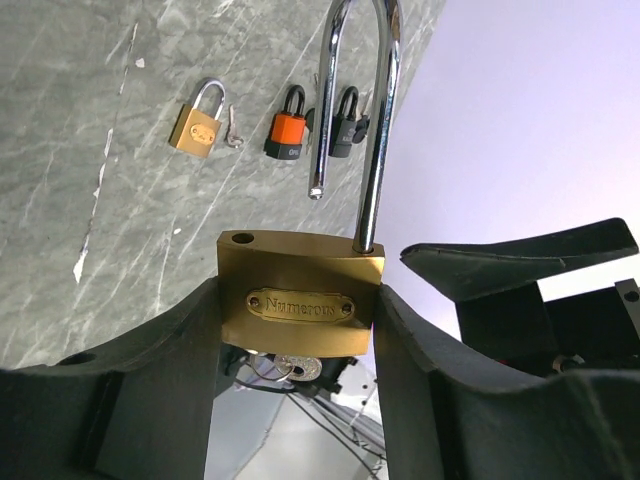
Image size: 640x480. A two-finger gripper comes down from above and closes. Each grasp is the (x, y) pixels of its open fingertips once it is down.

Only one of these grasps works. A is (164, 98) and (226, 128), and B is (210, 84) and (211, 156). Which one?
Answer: A

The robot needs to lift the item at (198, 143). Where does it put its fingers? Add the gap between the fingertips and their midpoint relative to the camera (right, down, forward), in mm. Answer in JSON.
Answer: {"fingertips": [[180, 163], [206, 97]], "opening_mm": 53, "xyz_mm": [-94, -83, 292]}

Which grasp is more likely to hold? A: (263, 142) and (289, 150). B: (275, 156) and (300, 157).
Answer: A

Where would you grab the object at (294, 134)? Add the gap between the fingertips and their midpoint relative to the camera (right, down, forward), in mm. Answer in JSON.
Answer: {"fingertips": [[268, 160], [289, 80]], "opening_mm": 81, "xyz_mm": [-39, -118, 384]}

